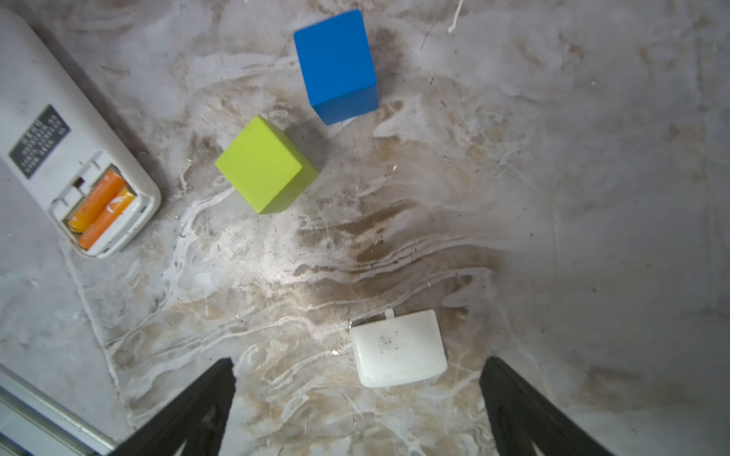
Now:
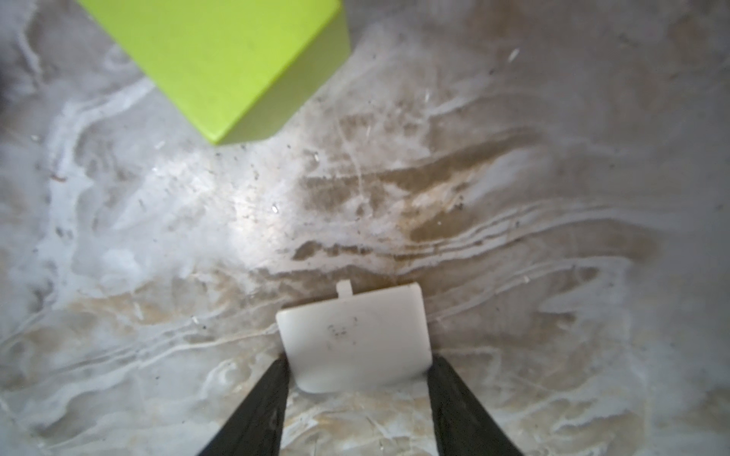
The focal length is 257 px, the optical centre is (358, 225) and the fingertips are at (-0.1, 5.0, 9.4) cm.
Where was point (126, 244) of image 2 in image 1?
[207, 270]
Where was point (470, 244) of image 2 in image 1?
[391, 262]
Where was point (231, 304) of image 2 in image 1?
[258, 305]
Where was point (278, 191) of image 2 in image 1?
[286, 237]
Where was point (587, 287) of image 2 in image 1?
[469, 288]
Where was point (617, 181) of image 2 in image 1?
[465, 223]
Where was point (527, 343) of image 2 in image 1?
[442, 330]
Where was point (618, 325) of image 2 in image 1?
[498, 315]
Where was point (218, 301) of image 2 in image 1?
[251, 303]
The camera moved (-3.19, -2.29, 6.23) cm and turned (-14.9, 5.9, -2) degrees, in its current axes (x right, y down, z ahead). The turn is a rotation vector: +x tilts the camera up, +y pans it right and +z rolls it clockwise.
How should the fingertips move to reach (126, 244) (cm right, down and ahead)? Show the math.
Match in image 1: (207, 270)
Lens distortion: small, but non-square pixels can throw off triangulation
Depth: about 8.1 cm
Right of the camera = (x - centre x) * depth / focal length = (126 - 358) * 8.1 / 257 = -7.3 cm
Down from the camera = (y - centre y) * depth / focal length = (244 - 225) * 8.1 / 257 = 0.6 cm
From the fingertips = (right, down, depth) - fingertips = (-7.3, 0.6, 8.1) - (-0.1, 5.0, 9.4) = (-7.2, -4.4, -1.3) cm
Would the fingertips close on that exact spot? no
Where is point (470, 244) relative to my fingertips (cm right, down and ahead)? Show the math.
Match in image 1: (391, 262)
Lens distortion: small
Without the rotation = (391, 262) rotated by (14.9, -5.9, 2) degrees = (364, 195)
Parallax in x = 364 - 470 = -106 px
Pixels from centre = 364 - 358 = 6 px
Depth = (focal length * move right - pixels from centre * move ahead) / parallax = (257 * (-3.19) - 6 * 6.23) / (-106) = (-819.83 - 37.38) / (-106) = -857.21 / (-106) = 8.1 cm
Right of the camera = (x - centre x) * depth / focal length = (470 - 358) * 8.1 / 257 = 3.5 cm
Down from the camera = (y - centre y) * depth / focal length = (244 - 225) * 8.1 / 257 = 0.6 cm
From the fingertips = (right, down, depth) - fingertips = (3.5, 0.6, 8.1) - (-0.1, 5.0, 9.4) = (3.6, -4.4, -1.3) cm
Would the fingertips close on that exact spot? no
